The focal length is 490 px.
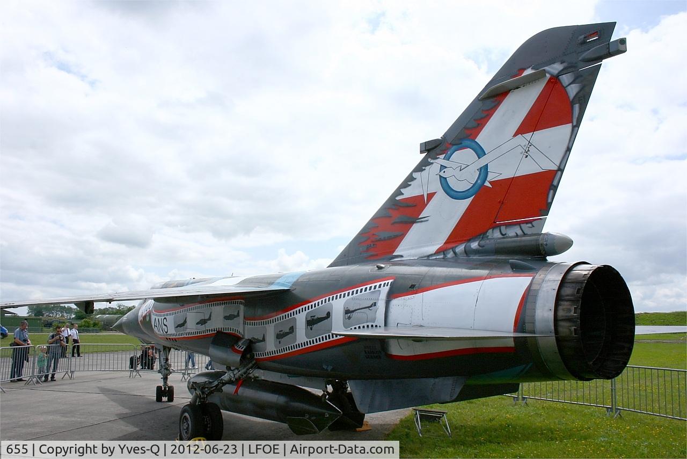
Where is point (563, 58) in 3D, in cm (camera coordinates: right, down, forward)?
(226, -175, 504)

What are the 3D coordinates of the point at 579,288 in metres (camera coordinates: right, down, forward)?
(1.91, 0.47, 3.98)

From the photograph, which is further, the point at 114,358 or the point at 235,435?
the point at 114,358

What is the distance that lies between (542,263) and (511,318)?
0.72 metres

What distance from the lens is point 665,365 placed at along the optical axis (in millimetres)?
17406

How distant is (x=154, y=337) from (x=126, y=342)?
30736 millimetres

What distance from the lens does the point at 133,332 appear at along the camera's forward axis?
992 cm

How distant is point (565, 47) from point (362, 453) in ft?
17.4

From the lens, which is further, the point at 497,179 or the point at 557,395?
the point at 557,395

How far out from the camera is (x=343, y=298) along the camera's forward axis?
5371 mm

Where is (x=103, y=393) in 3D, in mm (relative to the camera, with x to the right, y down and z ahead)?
(-5413, 3710, 11102)

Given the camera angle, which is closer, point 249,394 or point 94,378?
point 249,394

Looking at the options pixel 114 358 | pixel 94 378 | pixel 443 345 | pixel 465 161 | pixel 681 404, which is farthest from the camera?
pixel 114 358

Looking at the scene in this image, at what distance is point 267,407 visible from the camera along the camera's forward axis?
244 inches

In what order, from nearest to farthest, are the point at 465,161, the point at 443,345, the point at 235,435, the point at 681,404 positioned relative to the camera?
the point at 443,345 → the point at 465,161 → the point at 235,435 → the point at 681,404

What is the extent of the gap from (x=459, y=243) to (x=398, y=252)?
2.61ft

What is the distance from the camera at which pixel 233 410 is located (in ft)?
21.9

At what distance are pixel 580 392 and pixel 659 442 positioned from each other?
4.46 m

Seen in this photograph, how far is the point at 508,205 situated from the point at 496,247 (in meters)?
0.47

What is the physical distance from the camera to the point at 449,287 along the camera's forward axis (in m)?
4.56

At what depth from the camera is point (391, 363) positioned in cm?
496

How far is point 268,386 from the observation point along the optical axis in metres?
6.44

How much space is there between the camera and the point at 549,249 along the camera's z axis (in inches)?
181
